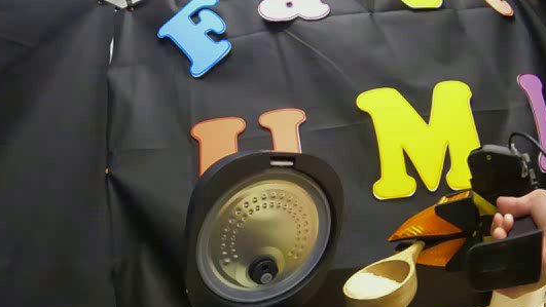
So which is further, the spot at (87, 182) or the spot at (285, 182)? spot at (87, 182)
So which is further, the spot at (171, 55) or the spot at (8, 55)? spot at (171, 55)
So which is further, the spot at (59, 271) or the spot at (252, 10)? spot at (252, 10)
